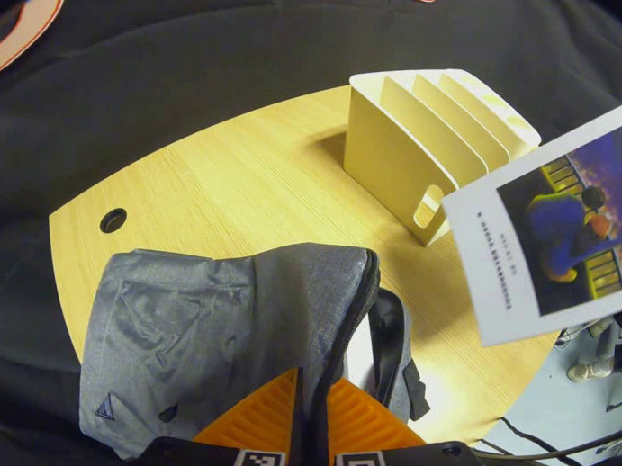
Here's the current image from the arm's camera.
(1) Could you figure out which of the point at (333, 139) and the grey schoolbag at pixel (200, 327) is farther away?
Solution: point at (333, 139)
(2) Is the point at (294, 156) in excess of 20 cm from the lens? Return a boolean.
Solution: True
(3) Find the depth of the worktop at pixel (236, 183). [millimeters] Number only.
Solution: 476
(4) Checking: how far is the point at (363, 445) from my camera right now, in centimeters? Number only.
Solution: 6.9
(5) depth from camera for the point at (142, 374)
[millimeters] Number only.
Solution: 241
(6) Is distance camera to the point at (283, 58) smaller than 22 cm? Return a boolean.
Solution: False
